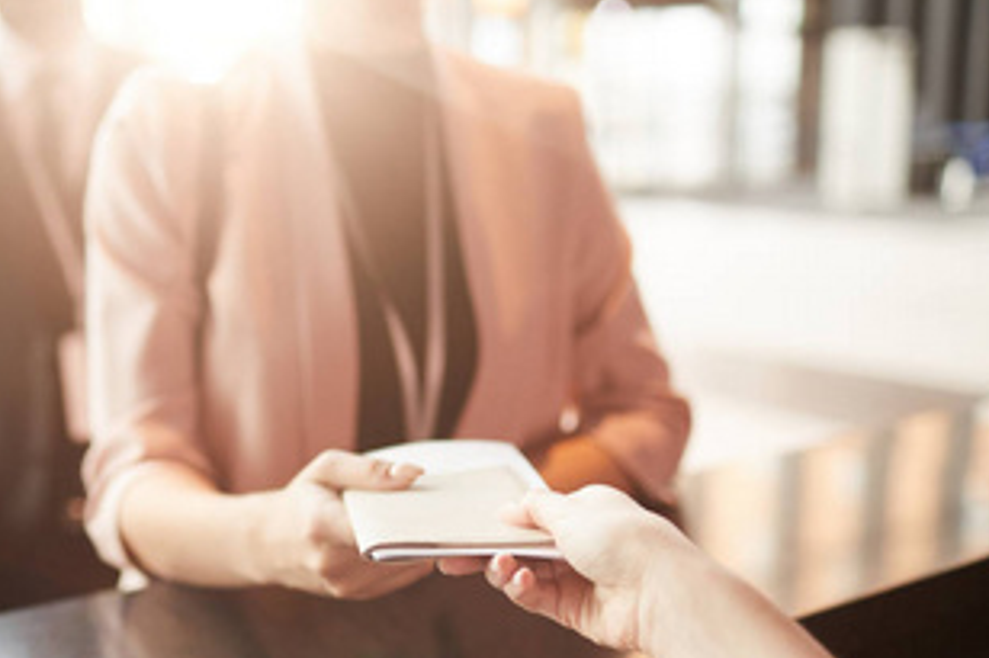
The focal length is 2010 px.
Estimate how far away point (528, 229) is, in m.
1.959
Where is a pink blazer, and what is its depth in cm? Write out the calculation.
Location: (303, 293)
Edge pixels: (91, 287), (637, 293)
Apparent size = √((637 − 91)² + (293 − 287)²) = 546 px
Physical size ≈ 51.4 cm
Depth = focal length × physical size ÷ apparent size = 2010 × 51.4 ÷ 546 = 189.2 cm
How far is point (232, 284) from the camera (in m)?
1.873
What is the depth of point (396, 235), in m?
1.923
